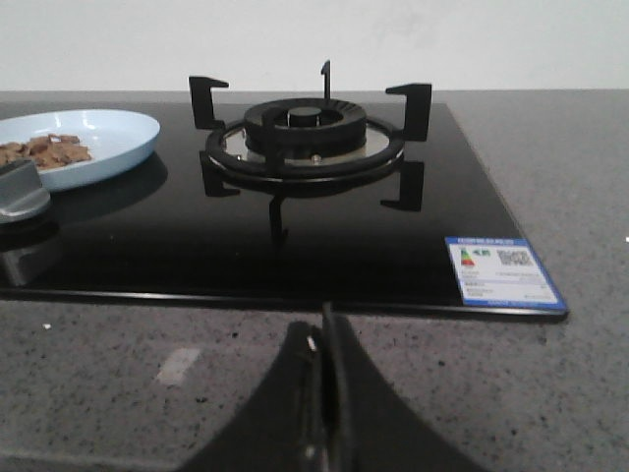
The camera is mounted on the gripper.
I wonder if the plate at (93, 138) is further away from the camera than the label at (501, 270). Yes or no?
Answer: Yes.
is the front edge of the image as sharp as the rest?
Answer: No, the dark gripper at the bottom centre looks blurry compared with the stove behind it.
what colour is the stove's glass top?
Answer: The stove top is glossy black.
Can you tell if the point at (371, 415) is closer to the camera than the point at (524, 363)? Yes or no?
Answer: Yes.
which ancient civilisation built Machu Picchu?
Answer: Machu Picchu was built by the Inca in the 15th century.
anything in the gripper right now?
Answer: No, the gripper doesn't appear to be holding anything.
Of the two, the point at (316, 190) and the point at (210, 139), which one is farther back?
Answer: The point at (210, 139).
